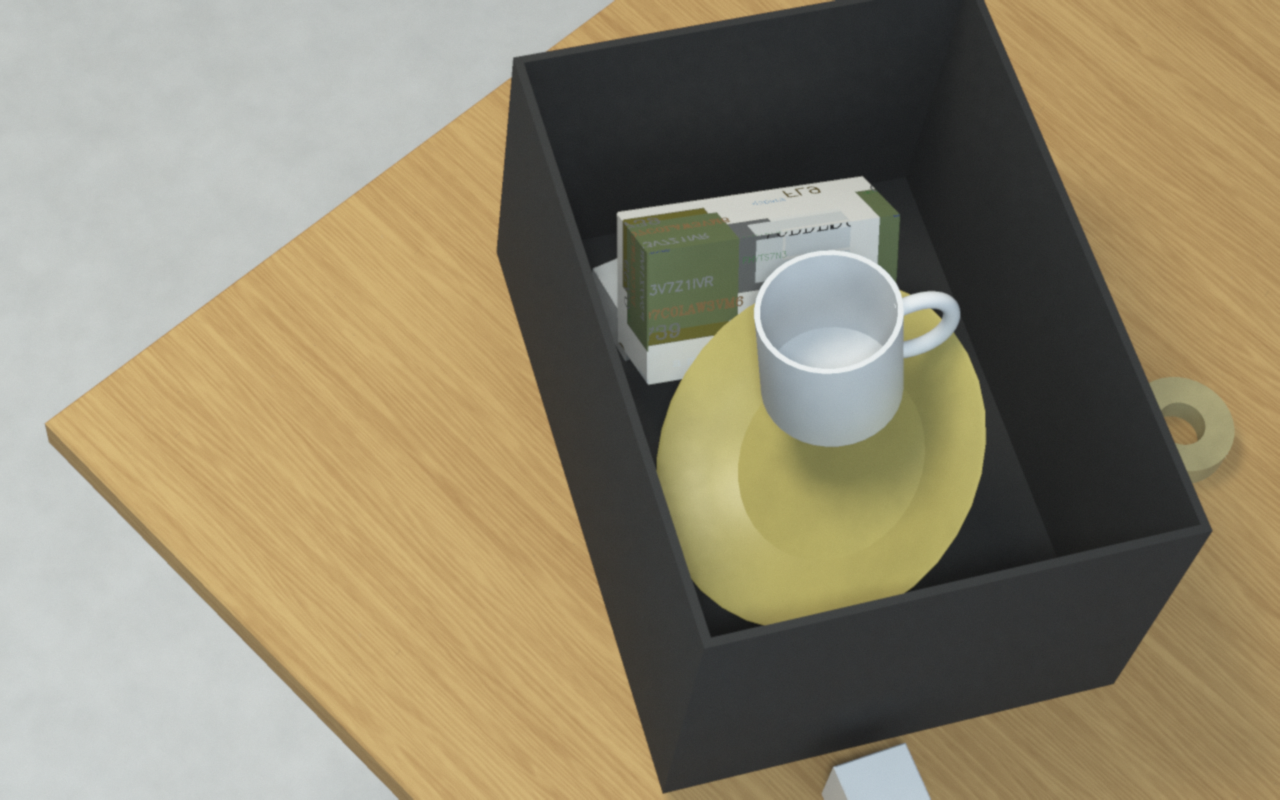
Measured from the camera, the box located at x=730, y=260 is 162 cm away.
Measured in 3D, the distance from the spot at x=947, y=99 to the spot at x=357, y=547 is 48 cm.
Measured in 3D, the distance from the plate located at x=812, y=502 to the box located at x=730, y=260 is 16 cm.
The depth of the spot at x=13, y=561 is 254 cm.
The range from the camera to the plate located at x=812, y=502 is 160 cm.
The nearer to the camera, of the spot at x=774, y=502 and the spot at x=58, y=290, is the spot at x=774, y=502.
